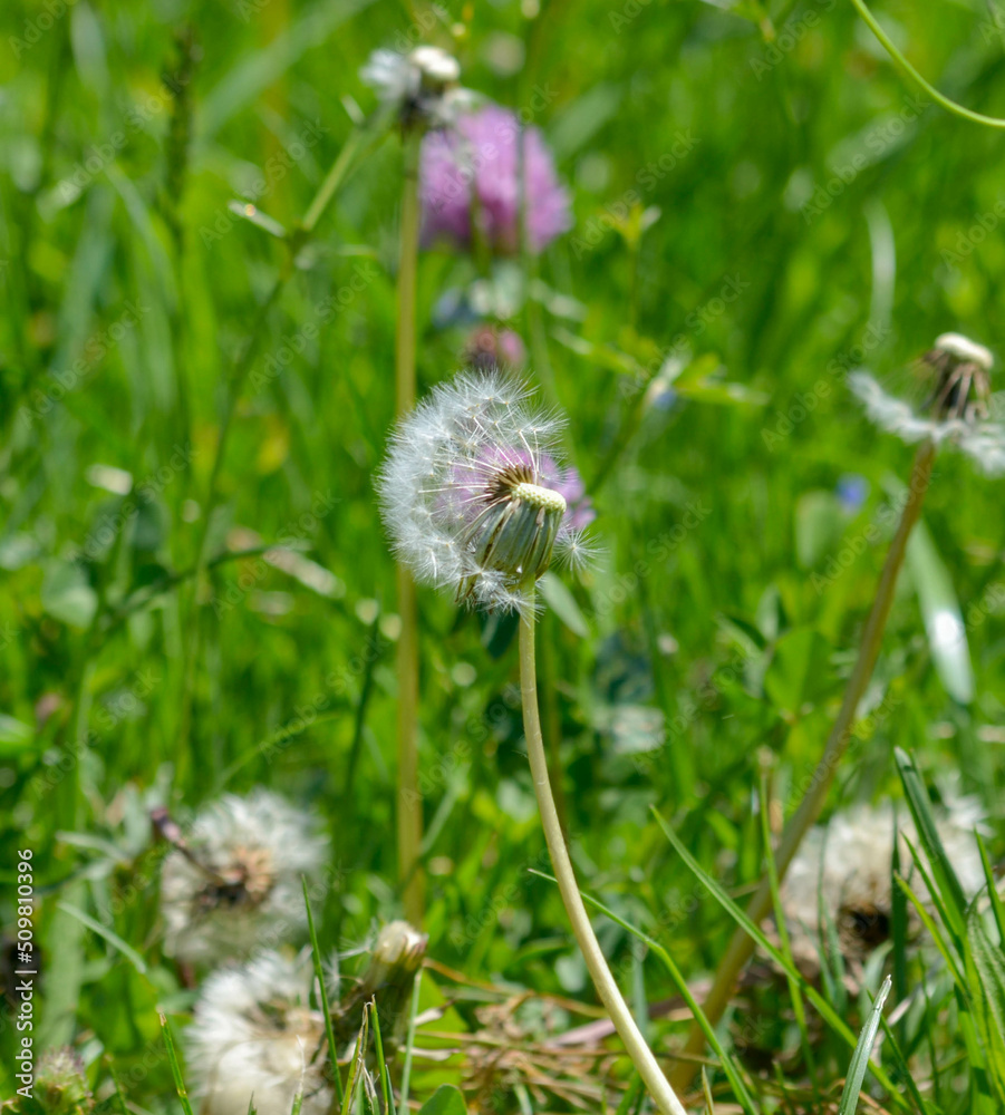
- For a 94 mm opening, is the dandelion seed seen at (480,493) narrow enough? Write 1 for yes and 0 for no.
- 1
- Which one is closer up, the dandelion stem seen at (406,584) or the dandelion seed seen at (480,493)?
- the dandelion seed
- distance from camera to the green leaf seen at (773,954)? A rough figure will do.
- about 353 mm
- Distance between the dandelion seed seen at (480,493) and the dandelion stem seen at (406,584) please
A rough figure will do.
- about 91 mm
